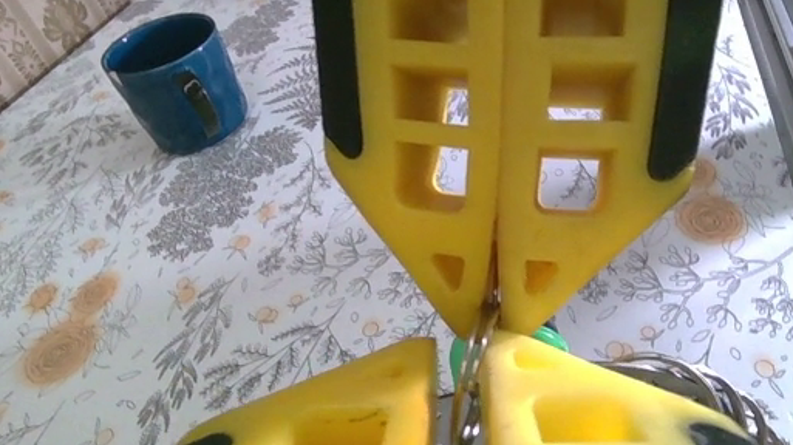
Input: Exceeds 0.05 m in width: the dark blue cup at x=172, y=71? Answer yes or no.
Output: yes
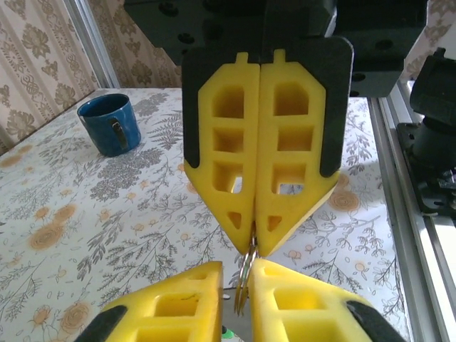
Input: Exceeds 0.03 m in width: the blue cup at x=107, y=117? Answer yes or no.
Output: yes
